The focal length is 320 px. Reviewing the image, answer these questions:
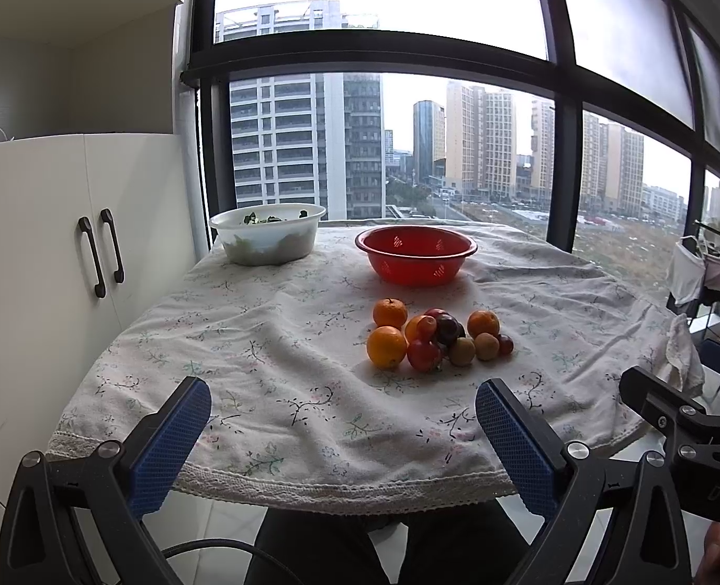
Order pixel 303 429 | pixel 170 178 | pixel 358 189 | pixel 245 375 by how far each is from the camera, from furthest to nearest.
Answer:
1. pixel 358 189
2. pixel 170 178
3. pixel 245 375
4. pixel 303 429

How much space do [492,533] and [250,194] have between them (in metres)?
1.040

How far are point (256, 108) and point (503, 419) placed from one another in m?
1.039

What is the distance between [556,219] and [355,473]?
49.64 inches

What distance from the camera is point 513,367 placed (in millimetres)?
311

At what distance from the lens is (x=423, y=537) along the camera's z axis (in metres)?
0.322

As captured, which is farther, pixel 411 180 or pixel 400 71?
pixel 411 180

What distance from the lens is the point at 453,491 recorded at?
182mm

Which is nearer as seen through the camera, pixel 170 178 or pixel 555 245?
pixel 170 178

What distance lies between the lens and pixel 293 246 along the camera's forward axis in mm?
584

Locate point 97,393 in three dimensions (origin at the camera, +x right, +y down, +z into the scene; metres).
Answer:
(-0.266, 0.104, 0.237)

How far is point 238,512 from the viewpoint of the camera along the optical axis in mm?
802

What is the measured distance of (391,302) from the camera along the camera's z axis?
37.6 cm

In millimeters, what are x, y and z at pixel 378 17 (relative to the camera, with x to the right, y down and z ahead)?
(71, -866, 744)

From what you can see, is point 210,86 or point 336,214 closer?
point 210,86

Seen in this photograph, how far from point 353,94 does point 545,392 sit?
95.7cm

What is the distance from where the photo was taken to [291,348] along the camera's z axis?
0.339m

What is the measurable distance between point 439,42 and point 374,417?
3.207 ft

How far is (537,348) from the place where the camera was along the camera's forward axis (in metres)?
0.344

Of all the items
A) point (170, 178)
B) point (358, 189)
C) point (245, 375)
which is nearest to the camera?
point (245, 375)

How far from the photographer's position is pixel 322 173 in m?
0.978

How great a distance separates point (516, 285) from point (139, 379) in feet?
1.816

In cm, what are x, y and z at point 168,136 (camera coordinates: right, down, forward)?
(-45.8, -37.8, 61.6)
